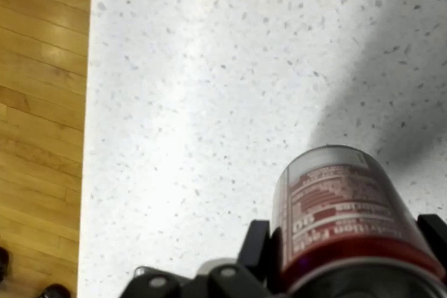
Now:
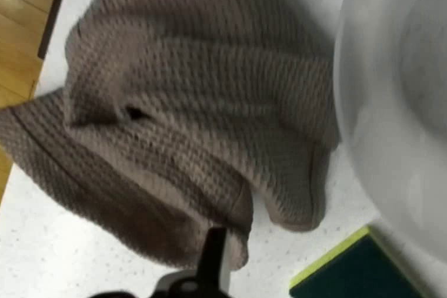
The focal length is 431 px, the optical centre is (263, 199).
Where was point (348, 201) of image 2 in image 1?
out of view
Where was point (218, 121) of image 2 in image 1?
out of view
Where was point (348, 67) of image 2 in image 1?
out of view
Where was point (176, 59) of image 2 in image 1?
out of view
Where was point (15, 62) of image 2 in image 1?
out of view
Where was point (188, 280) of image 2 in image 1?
on the gripper
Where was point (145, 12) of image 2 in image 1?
out of view
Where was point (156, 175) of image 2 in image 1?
out of view
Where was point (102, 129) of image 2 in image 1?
out of view
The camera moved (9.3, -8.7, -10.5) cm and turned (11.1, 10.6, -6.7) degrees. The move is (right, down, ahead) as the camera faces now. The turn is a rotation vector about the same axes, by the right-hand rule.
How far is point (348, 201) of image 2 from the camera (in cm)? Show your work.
In image 1: out of view, so can't triangulate
Depth: about 28.6 cm
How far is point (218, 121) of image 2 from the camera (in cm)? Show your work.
In image 1: out of view, so can't triangulate
Depth: about 19.9 cm
